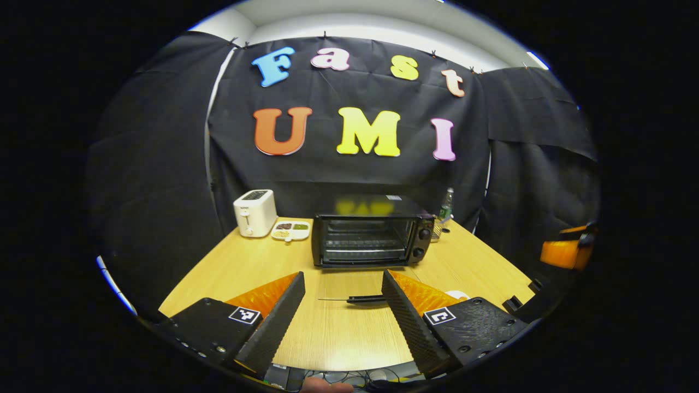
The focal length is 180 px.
**Camera distance of pixel (270, 280)?
(A) 0.390 m
(B) 0.271 m
(C) 0.189 m
(D) 0.560 m**
(A) 0.390 m

**Could you estimate how far pixel (298, 297) is from the camera?
(A) 0.116 m
(B) 0.332 m
(C) 0.069 m
(D) 0.197 m**
(A) 0.116 m

**What's the z-distance of pixel (348, 186) from the camera?
(A) 0.297 m
(B) 0.874 m
(C) 1.499 m
(D) 0.509 m**
(B) 0.874 m

